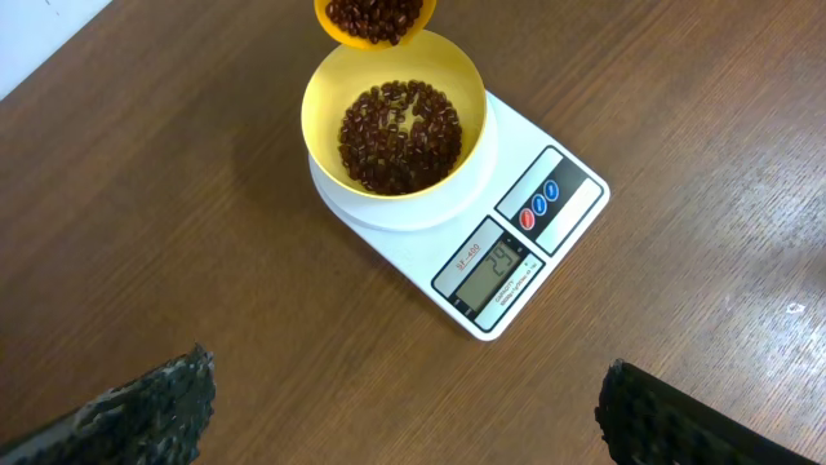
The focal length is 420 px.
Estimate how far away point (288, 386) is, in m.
0.317
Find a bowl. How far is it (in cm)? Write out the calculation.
Position in the image: (431, 62)
Edges: (304, 134), (486, 102)
Size in pixels = √((486 − 304)² + (134 − 102)²) = 185 px
True size ≈ 11.9 cm
Depth = focal length × true size ÷ size in pixels = 420 × 11.9 ÷ 185 = 27.0 cm
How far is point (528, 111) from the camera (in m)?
0.352
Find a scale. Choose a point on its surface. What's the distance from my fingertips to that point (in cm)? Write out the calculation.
Where the fingertips would meet: at (409, 382), depth ≈ 9.5 cm
Scale: at (478, 239), depth ≈ 30.9 cm
Forward = object depth − fingertip depth = 30.9 − 9.5 = 21.4 cm
Right of the fingertips ≈ 4.8 cm
Down from the fingertips ≈ -2.9 cm
Distance = √(forward² + right² + down²) = √(21.4² + 4.8² + (-2.9)²) = 22.1 cm
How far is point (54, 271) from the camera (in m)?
0.353
